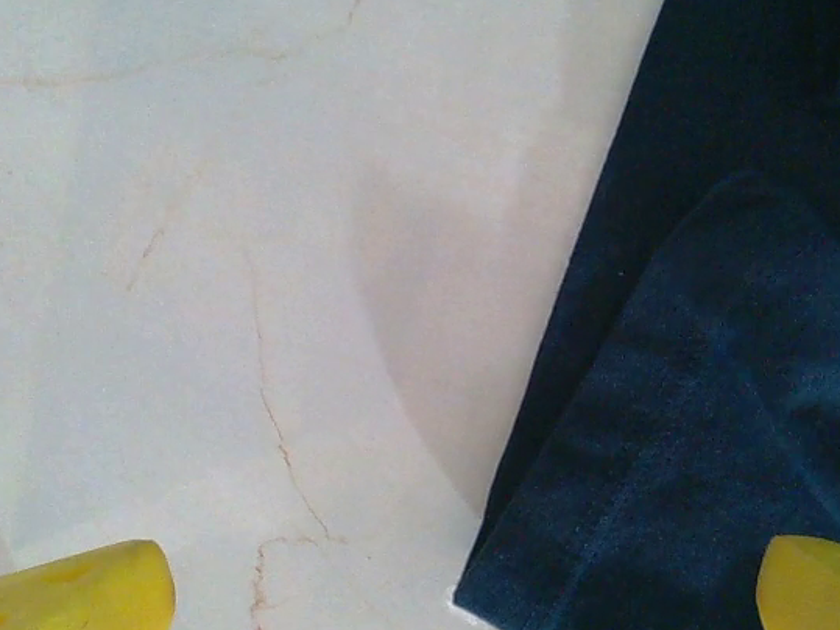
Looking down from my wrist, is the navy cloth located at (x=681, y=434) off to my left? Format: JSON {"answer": false}
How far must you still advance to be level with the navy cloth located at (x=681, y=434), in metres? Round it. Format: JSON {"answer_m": 0.05}
